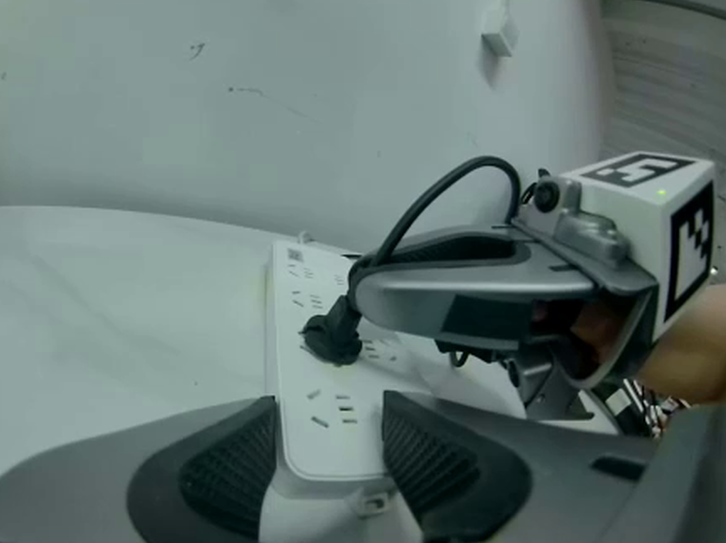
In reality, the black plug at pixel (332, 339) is 2.8 centimetres wide.
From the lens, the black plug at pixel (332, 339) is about 12.0 centimetres away.
